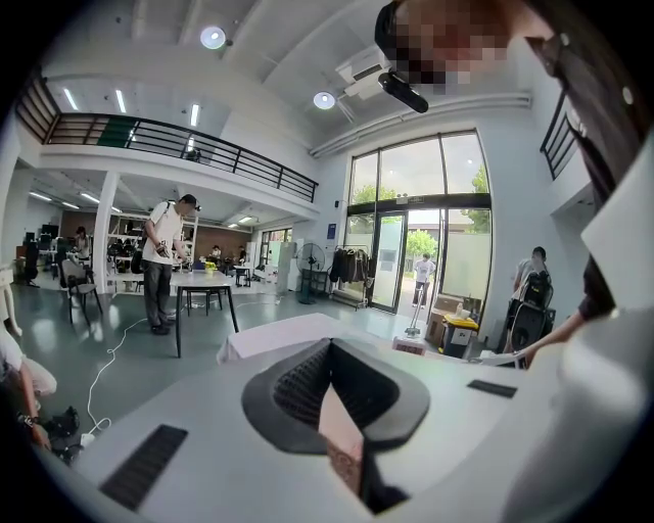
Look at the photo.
what depth is the tall glazed entrance @ (419, 240) at Answer: Maybe 3.13 meters.
Please determine how far apart the spot at pixel (347, 212) and the tall glazed entrance @ (419, 240) are. Answer: It comes to 2.16 meters.
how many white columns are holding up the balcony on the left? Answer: just one in clear view
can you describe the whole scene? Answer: it's a spacious indoor work area with a shiny greenish floor, white walls and an upper level behind dark railings. a black gripper is in front over a light tabletop, with someone leaning in from the upper right whose face is blurred out. further back there are people standing and sitting, tables, a rack of dark clothes, a standing fan and a tall glass entrance with greenery outside.
Report the depth value at the spot at pixel (347, 212). Answer: I'd say 4.41 meters.
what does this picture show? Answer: a fisheye view from a gripper over a pale table inside a big, bright workspace with several people around.
